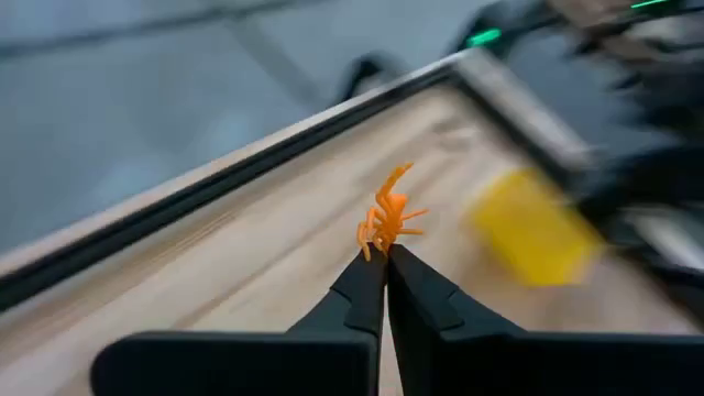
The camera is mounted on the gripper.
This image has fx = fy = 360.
Which lies at a shorter distance from the camera: the wooden table seen at [253, 263] or point [87, 292]?
1: point [87, 292]
2: the wooden table seen at [253, 263]
-> 1
